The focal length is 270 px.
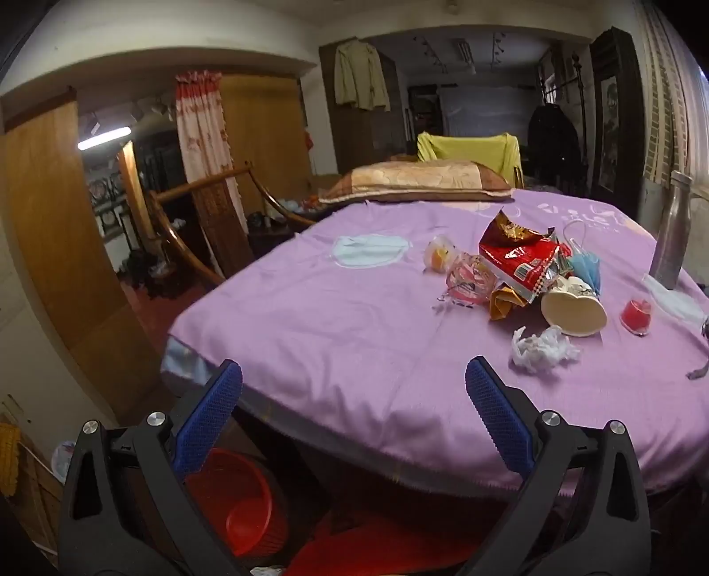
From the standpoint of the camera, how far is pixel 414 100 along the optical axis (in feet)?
14.248

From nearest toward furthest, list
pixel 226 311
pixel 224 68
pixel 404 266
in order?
pixel 226 311 → pixel 404 266 → pixel 224 68

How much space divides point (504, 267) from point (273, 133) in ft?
7.931

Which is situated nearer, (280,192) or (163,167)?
(280,192)

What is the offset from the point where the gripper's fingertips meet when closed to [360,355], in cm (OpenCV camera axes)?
(0.5, 3.5, 13.0)

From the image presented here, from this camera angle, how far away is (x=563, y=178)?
1799 millimetres

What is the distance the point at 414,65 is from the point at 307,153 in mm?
2893

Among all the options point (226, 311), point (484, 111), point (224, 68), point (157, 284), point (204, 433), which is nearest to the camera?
point (204, 433)

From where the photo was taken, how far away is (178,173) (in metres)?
3.070

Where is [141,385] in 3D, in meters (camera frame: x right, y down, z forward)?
(-1.337, 0.637, 1.221)

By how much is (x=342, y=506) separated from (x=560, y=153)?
2.735 m

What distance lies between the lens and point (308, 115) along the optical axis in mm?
2371

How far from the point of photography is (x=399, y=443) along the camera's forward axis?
7.17 inches

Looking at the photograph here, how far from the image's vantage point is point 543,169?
76.42 inches

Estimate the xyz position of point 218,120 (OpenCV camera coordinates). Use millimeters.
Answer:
(-990, -1175, 1529)

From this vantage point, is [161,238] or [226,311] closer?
[226,311]

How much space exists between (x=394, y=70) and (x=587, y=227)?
3353 millimetres

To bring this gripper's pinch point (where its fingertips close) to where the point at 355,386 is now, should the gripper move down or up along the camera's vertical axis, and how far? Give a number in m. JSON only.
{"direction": "down", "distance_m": 0.054}

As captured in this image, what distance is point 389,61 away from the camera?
2.468m

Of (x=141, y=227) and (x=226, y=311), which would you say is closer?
(x=226, y=311)

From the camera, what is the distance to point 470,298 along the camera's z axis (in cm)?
31.4

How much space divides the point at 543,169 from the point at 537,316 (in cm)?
253.3

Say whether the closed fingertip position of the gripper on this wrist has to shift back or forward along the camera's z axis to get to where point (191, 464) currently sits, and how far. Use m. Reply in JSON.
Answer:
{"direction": "back", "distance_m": 0.073}

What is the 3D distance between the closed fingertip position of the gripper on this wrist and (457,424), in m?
0.113

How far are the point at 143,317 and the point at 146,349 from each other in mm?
1431

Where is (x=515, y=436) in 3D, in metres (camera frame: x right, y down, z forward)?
(0.048, 0.046, 0.063)

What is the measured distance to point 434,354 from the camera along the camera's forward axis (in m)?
0.250
